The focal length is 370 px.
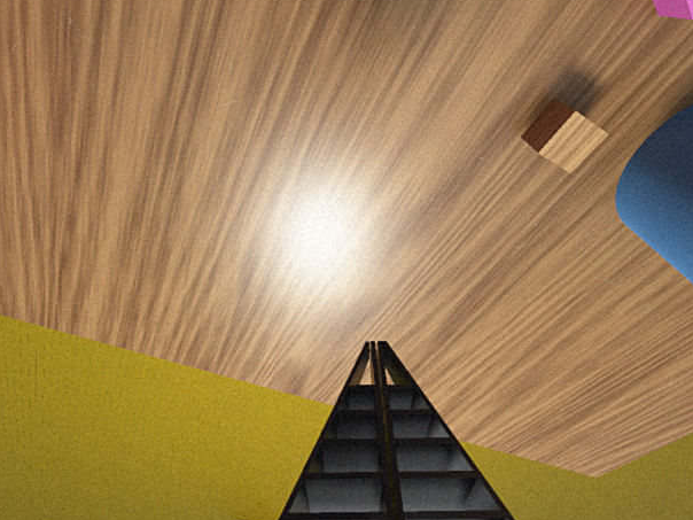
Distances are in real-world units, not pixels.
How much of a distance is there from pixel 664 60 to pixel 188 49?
0.223 m

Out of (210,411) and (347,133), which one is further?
(210,411)

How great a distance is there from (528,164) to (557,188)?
26 mm

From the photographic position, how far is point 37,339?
1.400 meters

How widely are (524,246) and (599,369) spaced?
169mm

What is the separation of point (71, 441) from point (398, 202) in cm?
241.0

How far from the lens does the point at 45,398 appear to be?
1.649 m

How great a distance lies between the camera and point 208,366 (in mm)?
314

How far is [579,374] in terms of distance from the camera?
32.5 centimetres

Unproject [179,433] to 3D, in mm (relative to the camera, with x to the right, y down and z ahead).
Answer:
(-839, 870, 1845)

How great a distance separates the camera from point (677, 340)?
0.297 meters

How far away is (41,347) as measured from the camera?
1429mm

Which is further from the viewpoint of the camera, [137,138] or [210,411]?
[210,411]

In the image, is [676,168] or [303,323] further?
[303,323]

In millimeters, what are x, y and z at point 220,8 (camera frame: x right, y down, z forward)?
(-55, -109, 159)

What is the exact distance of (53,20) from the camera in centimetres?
16.1

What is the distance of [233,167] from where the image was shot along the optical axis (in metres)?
0.203
